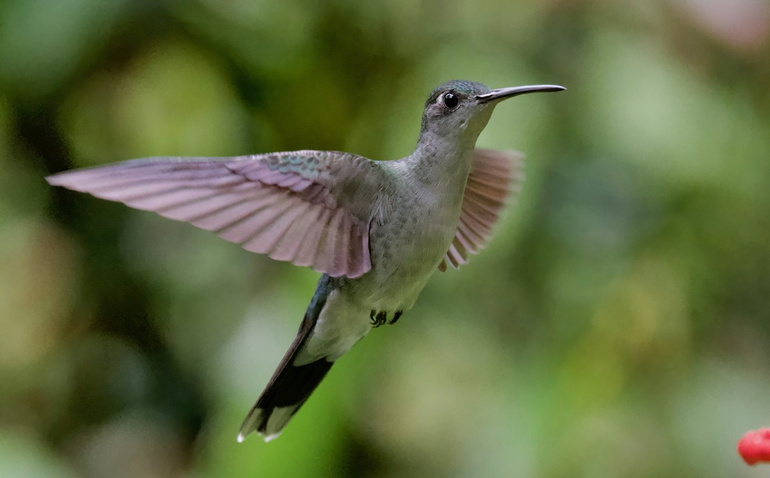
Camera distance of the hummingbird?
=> Roughly 26.9 cm.
